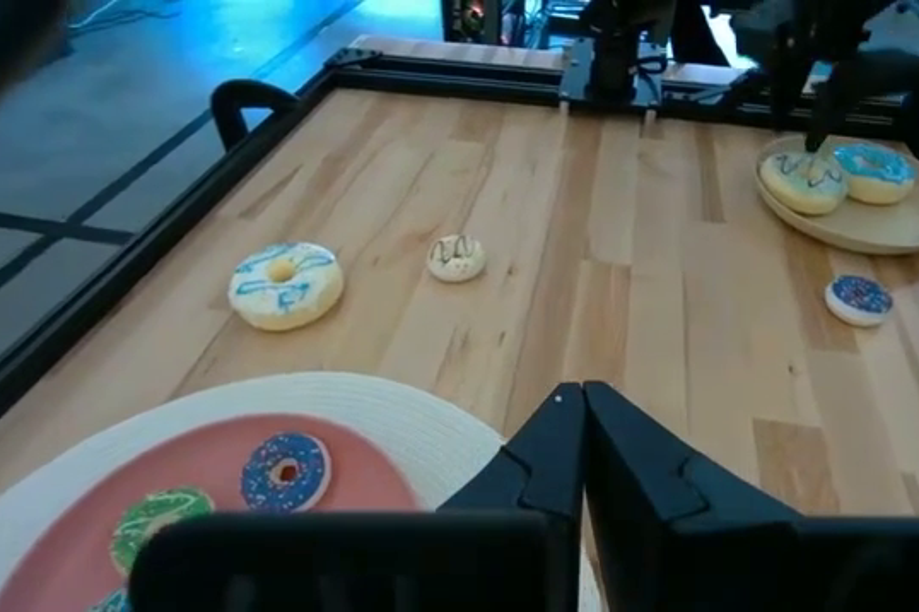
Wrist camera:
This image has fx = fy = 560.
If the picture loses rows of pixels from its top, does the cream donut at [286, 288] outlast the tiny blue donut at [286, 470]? No
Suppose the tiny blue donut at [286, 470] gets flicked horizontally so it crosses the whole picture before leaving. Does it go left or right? Right
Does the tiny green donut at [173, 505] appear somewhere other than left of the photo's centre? No
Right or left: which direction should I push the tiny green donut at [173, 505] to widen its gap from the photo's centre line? Left
